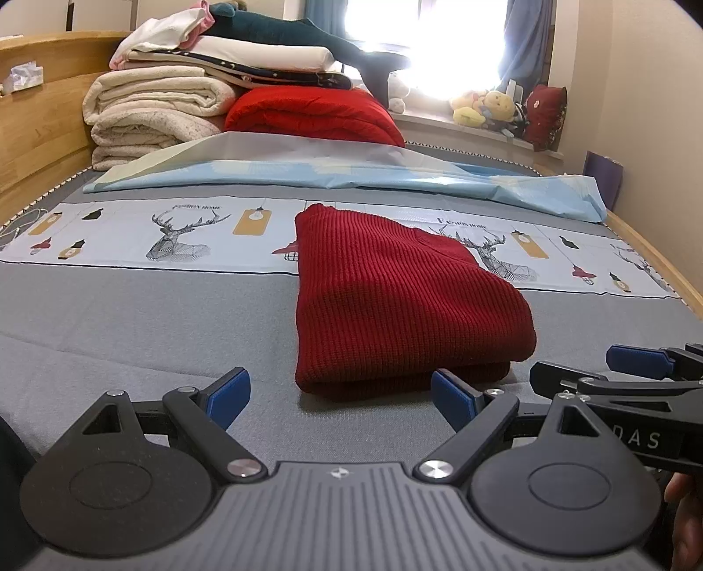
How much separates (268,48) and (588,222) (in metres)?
1.245

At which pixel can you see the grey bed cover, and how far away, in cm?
(131, 316), 39.0 cm

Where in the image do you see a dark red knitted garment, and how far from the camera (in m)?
(395,299), 0.312 m

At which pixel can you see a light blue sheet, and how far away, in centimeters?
(351, 175), 88.2 centimeters

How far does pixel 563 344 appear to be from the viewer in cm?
41.3

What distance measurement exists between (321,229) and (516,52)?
2117 millimetres

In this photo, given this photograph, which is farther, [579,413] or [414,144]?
[414,144]

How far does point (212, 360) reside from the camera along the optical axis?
35.1 cm

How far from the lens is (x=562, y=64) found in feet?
3.773

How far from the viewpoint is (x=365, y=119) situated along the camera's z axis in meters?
0.897

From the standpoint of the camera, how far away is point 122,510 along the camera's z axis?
0.040m

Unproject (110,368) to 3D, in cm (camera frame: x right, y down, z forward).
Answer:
(-28.1, 8.9, 31.5)

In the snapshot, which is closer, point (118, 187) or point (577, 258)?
point (577, 258)

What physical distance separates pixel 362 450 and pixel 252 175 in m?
0.779

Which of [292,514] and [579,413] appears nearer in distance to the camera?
[292,514]

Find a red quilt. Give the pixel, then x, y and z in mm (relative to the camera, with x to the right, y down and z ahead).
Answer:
(317, 114), at (-80, -537, 877)

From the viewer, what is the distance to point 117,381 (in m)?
0.303

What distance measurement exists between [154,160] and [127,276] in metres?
0.557

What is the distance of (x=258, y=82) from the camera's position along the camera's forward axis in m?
0.910

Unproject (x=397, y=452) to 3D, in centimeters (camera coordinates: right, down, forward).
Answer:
(5.1, 14.8, 28.1)

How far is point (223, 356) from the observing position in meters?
0.359
